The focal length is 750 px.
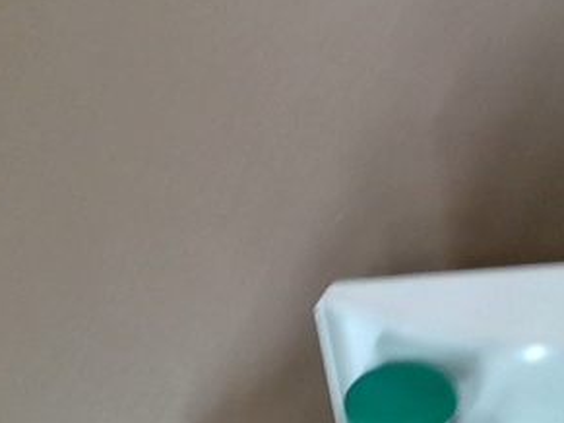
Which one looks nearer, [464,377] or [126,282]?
[464,377]

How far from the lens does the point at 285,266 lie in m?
0.35

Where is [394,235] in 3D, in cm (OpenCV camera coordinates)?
(5.0, 1.1, 33.1)

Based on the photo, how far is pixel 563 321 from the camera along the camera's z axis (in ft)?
0.74

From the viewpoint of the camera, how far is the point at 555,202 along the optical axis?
0.31 m

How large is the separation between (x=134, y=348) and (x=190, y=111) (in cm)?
12.9

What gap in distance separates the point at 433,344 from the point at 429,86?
0.11 metres

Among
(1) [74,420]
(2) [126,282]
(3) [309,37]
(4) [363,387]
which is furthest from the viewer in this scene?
(1) [74,420]

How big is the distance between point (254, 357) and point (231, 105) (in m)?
0.12

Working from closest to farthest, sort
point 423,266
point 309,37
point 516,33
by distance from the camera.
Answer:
1. point 516,33
2. point 309,37
3. point 423,266

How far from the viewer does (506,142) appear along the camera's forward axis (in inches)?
11.95

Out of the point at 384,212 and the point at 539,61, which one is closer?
the point at 539,61

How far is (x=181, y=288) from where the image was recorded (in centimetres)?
36.9

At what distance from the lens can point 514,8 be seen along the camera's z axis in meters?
0.28

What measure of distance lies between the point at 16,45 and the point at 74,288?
0.394 feet

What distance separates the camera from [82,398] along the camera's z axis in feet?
1.34

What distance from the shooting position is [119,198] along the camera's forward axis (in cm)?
36.1

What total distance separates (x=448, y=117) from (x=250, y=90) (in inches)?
3.37

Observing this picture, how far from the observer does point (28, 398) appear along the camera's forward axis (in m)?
0.42

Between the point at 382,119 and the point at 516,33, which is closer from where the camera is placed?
the point at 516,33

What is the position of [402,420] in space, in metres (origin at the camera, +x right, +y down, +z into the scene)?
(0.039, 0.068, 0.244)

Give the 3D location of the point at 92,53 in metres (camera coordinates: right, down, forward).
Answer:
(-0.084, -0.070, 0.339)

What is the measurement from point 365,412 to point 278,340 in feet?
0.40
